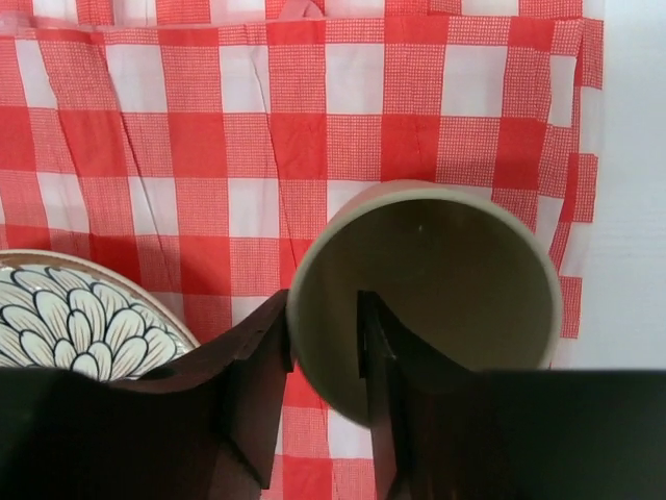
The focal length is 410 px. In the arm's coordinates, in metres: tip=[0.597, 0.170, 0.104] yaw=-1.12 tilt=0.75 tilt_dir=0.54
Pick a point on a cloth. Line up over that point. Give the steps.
Cloth: pixel (181, 156)
Where the gripper would land: (326, 299)
Error right in the image ~ -0.085 m
Error up in the image ~ 0.058 m
Image right, in the arm's axes = (cos(yaw), sin(yaw)) = (cos(-1.12), sin(-1.12)) = (0.436, -0.900)
Image up, in the arm's axes = (-sin(yaw), cos(yaw)) = (0.900, 0.436)
Move = error right * image right + error up * image up = -0.085 * (0.436, -0.900) + 0.058 * (0.900, 0.436) = (0.015, 0.102) m
New position = tip + move = (0.597, 0.170) + (0.015, 0.102) = (0.612, 0.272) m
Distance to move = sqrt(0.015**2 + 0.102**2) = 0.103 m
Lined up to begin with (within 0.02 m)? 0.103 >= 0.02, so no
